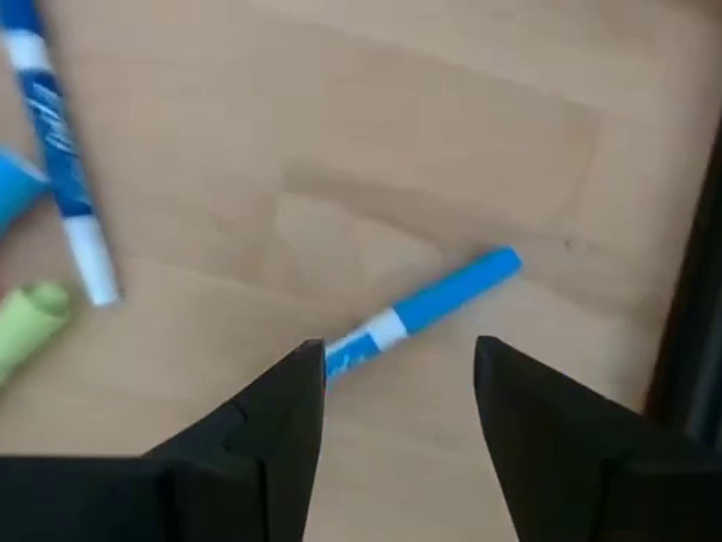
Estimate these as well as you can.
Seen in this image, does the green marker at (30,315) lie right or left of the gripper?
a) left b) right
a

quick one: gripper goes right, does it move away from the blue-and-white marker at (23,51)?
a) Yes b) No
a

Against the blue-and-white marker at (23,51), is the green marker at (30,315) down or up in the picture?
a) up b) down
b

